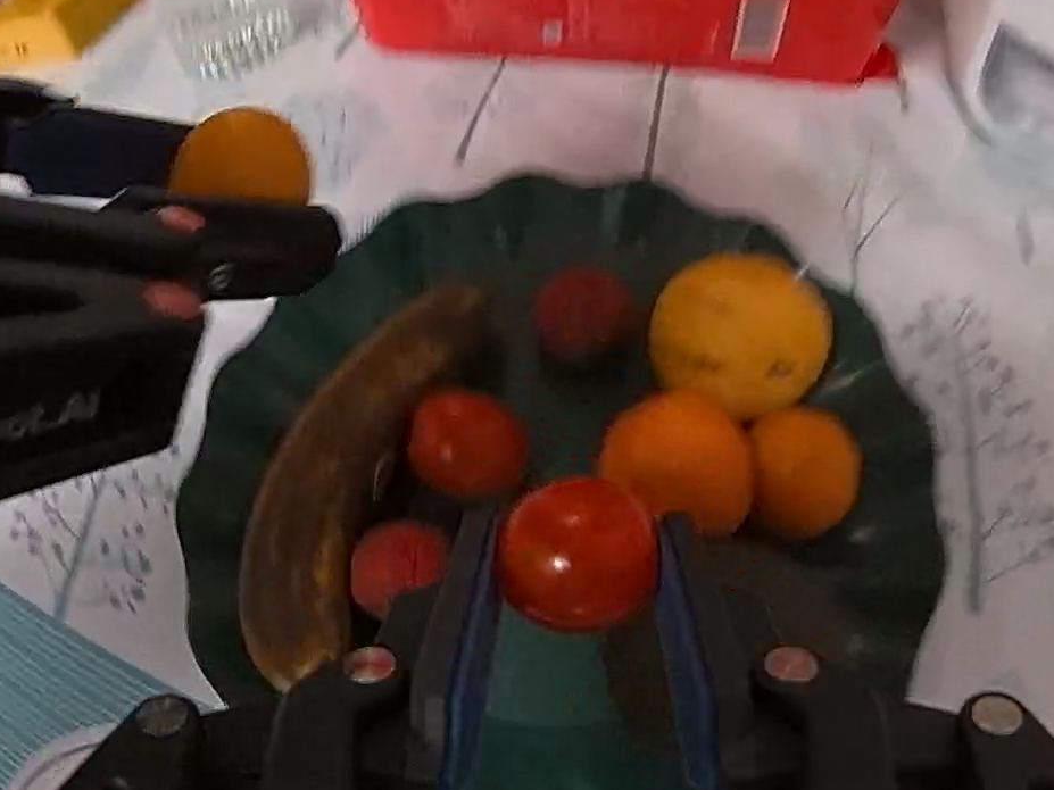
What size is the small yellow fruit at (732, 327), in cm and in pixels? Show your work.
Real size ≈ 5.4 cm
Opposite edges: (660, 294), (822, 368)
Size in the image = sqrt((822 - 660)^2 + (368 - 294)^2) = 178 px
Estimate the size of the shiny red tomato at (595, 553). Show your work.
Real size ≈ 2.5 cm
Opposite edges: (497, 558), (656, 551)
Size in the image = sqrt((656 - 497)^2 + (558 - 551)^2) = 159 px
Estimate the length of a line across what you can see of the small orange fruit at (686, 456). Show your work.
Real size ≈ 4.2 cm
Opposite edges: (610, 426), (753, 483)
Size in the image = sqrt((753 - 610)^2 + (483 - 426)^2) = 154 px
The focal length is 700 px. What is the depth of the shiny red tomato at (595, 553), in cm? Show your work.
Distance = focal length * real size / size in the image = 700 * 2.5 / 159 = 11.0 cm
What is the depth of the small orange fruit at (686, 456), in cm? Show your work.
Distance = focal length * real size / size in the image = 700 * 4.2 / 154 = 19.1 cm
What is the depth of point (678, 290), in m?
0.206
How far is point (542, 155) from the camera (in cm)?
30.0
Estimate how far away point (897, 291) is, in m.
0.259
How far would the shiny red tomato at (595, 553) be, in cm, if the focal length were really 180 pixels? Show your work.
Distance = focal length * real size / size in the image = 180 * 2.5 / 159 = 2.8 cm
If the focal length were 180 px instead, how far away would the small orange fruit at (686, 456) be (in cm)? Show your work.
Distance = focal length * real size / size in the image = 180 * 4.2 / 154 = 4.9 cm
